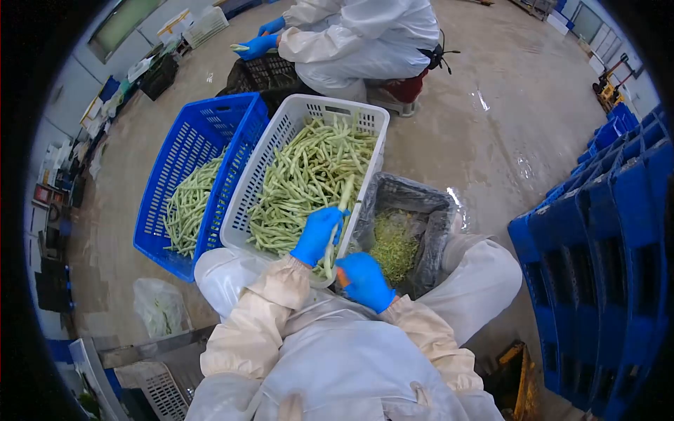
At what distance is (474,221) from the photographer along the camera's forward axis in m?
0.796

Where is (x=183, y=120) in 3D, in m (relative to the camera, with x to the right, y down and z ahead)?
(-0.716, -0.437, 0.615)

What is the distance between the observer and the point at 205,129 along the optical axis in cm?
75.8

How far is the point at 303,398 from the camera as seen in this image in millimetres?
164

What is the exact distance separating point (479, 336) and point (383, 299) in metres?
0.672

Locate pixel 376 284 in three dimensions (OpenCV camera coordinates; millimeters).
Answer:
(43, 113, 392)

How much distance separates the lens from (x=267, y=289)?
32.7cm

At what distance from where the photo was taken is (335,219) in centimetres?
42.4

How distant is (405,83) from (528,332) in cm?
119.7

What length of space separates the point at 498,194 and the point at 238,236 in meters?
1.023

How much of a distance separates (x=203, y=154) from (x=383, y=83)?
869 millimetres

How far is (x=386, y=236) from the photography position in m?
0.782

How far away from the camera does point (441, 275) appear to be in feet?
1.917

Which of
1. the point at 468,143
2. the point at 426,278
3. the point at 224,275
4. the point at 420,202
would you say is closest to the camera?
the point at 224,275

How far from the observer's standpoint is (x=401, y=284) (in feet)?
2.512

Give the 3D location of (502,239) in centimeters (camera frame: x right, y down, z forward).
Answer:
(62.4, 6.2, 74.6)

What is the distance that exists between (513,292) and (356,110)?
0.663 metres

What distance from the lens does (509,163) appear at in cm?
76.9

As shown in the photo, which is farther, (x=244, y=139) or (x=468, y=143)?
(x=468, y=143)

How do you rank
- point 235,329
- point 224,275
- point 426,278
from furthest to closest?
point 426,278 → point 224,275 → point 235,329

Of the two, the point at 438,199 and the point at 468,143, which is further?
the point at 468,143

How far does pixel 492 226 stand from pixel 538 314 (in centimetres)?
47.7
